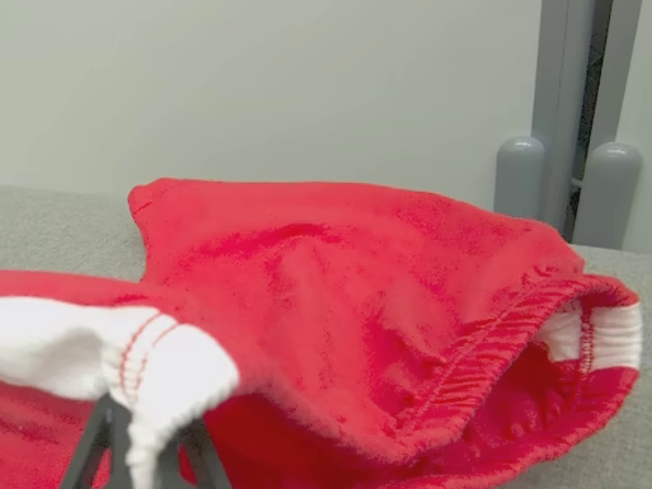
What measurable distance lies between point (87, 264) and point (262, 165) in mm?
422

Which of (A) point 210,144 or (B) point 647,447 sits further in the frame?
(A) point 210,144

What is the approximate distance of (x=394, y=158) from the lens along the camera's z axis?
70.3cm

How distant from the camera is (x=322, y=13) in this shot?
0.644m

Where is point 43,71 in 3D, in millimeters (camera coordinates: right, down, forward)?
(-375, -241, 825)

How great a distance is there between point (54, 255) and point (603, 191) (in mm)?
469

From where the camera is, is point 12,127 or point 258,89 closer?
point 258,89

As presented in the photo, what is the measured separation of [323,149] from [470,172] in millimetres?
150

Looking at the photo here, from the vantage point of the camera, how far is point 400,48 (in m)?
0.636

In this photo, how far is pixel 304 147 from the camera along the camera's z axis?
0.739 m

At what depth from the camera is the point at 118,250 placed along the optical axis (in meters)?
0.379

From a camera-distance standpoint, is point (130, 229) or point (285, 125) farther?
point (285, 125)

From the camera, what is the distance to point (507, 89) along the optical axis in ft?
2.047

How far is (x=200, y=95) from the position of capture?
75.1 centimetres

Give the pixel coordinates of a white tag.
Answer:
[604, 332]

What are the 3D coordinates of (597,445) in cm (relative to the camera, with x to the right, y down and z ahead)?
(8.8, 6.7, 23.1)

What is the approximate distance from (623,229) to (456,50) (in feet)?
0.692

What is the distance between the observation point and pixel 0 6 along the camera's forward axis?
0.784 meters
